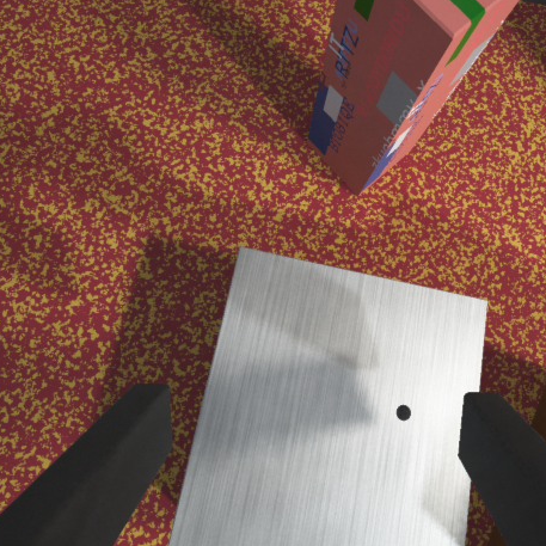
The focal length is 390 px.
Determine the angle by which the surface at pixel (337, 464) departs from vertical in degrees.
90

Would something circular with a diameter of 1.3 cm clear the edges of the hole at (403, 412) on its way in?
Nope.

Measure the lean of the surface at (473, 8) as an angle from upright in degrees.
88

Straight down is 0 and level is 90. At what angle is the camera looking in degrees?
12

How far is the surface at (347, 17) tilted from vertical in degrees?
0

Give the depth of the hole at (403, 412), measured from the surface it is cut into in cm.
1.2

